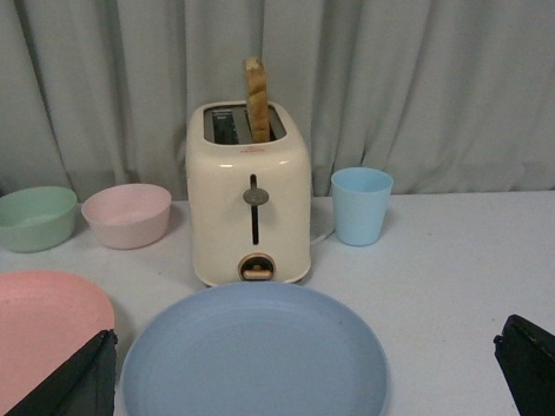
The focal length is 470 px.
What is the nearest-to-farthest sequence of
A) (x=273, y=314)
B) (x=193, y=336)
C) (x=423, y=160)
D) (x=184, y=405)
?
(x=184, y=405)
(x=193, y=336)
(x=273, y=314)
(x=423, y=160)

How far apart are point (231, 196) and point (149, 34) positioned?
0.257 m

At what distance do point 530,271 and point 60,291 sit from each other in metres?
0.546

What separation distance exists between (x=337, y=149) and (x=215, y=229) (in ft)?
0.904

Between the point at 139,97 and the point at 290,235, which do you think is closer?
the point at 290,235

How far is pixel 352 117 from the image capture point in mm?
652

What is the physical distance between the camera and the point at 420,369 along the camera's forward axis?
16.93 inches

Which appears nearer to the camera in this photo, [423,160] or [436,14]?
[436,14]

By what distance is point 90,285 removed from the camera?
492 mm

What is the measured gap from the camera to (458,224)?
66.5cm

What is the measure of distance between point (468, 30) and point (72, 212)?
56.7 cm

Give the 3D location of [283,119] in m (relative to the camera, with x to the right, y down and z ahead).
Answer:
(0.006, -0.102, 0.551)

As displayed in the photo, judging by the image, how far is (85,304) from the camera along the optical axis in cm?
48.3

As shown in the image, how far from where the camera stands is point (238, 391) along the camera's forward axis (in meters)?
0.396

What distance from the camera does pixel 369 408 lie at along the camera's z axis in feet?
1.229

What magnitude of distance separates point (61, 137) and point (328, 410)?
20.07 inches

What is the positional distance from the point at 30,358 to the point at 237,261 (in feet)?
0.729

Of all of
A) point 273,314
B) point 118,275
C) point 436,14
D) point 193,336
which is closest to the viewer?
point 193,336

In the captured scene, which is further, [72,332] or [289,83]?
[289,83]

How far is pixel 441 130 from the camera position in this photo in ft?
2.263

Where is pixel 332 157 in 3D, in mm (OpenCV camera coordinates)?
(79, -73, 689)

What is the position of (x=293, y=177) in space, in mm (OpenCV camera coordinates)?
(16, -30, 473)

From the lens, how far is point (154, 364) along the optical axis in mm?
411
